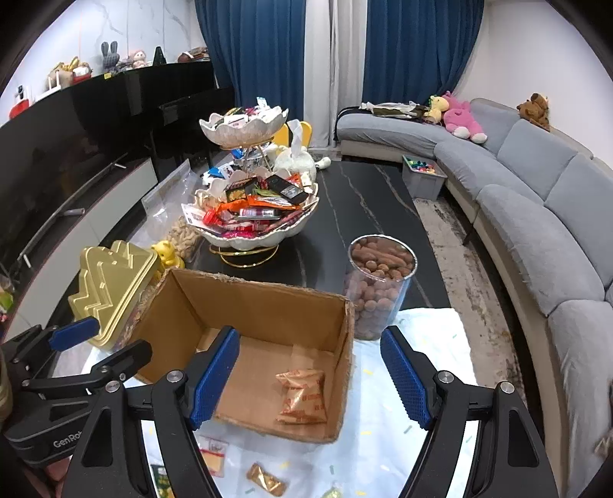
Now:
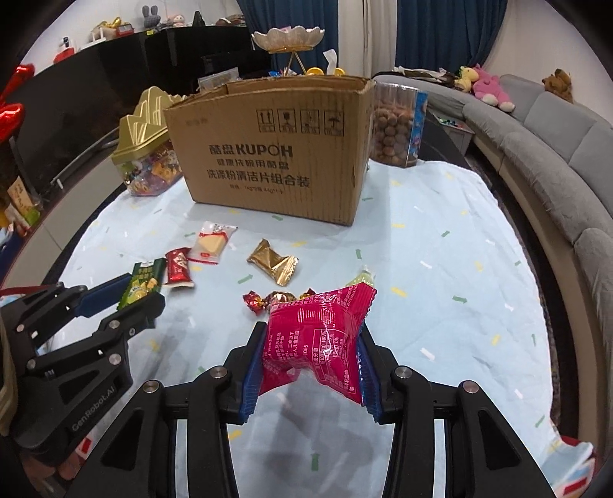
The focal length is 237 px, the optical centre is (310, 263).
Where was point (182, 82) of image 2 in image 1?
[143, 131]
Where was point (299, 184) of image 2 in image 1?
hidden
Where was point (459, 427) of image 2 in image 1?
on the gripper
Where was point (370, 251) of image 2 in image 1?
[341, 465]
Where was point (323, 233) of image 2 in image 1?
[302, 452]
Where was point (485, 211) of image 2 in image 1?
hidden
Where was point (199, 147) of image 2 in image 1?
hidden
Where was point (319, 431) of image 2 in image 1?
out of view
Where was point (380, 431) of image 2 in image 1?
out of view
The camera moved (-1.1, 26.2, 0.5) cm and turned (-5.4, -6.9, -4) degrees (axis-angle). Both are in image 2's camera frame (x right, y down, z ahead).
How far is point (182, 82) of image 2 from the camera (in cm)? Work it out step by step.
Match in image 1: (143, 131)
Lens distortion: too large to triangulate
Depth by eye ≈ 119.1 cm
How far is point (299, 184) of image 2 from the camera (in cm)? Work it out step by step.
Match in image 1: hidden, so can't triangulate
Depth by eye ≈ 23.8 cm
